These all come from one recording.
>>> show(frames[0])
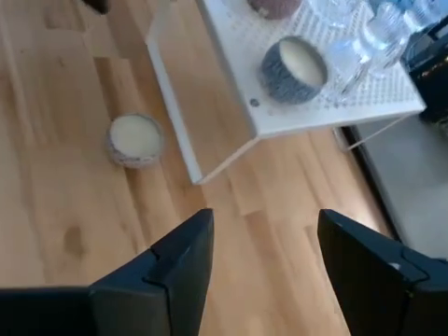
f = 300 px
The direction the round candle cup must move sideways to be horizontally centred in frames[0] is right.
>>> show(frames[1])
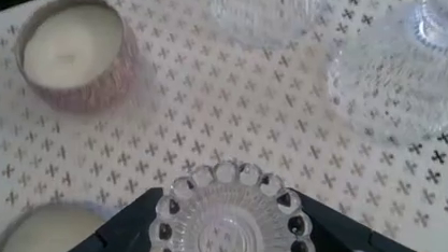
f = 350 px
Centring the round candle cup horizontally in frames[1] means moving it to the right.
